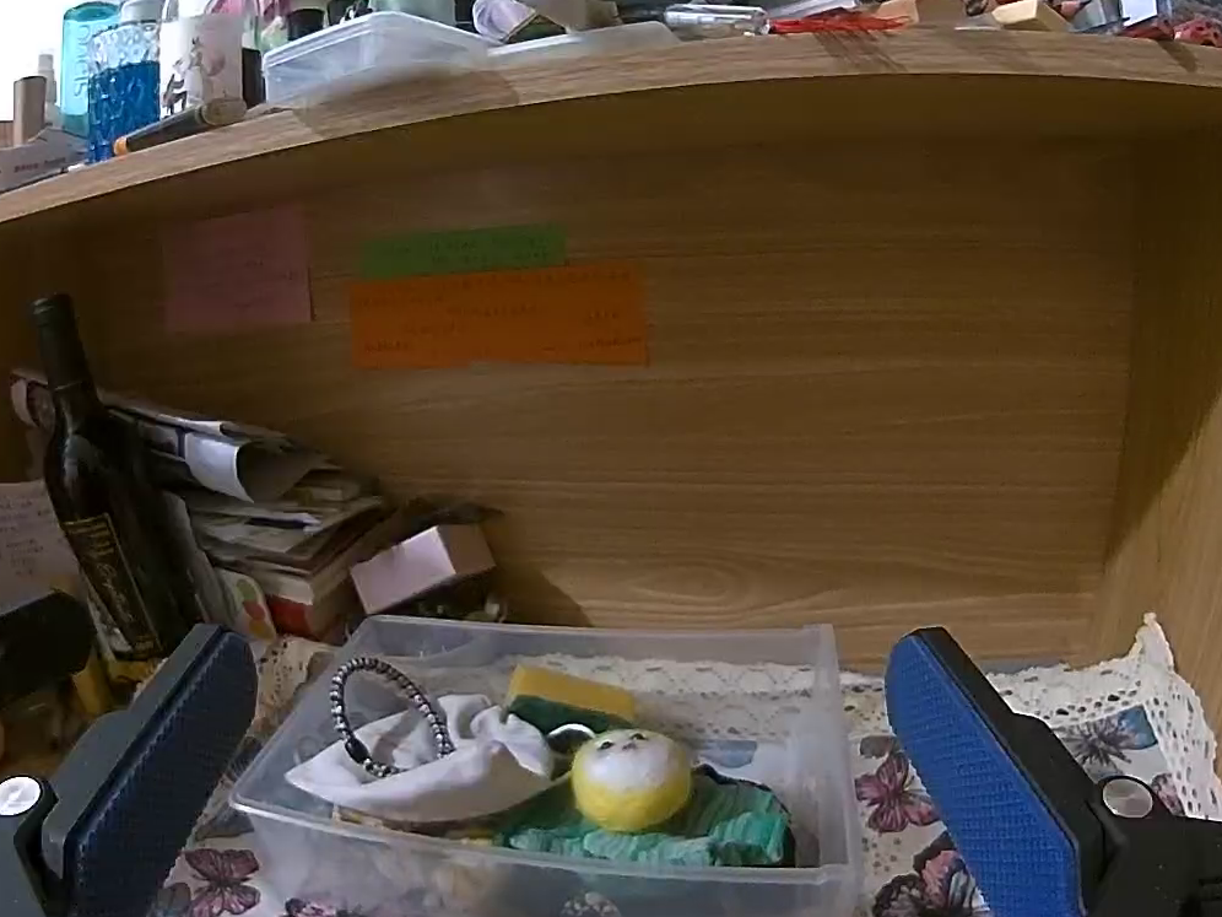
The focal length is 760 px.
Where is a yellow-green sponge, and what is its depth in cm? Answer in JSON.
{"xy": [571, 694], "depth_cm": 37.3}
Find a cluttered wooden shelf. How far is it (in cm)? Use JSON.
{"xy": [650, 73], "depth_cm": 22.1}
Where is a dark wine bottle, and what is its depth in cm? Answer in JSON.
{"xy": [96, 497], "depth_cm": 38.3}
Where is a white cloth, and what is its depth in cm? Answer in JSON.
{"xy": [415, 773], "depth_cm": 28.1}
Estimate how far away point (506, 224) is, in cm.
46.8
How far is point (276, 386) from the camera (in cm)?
54.5
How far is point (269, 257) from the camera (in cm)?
51.7
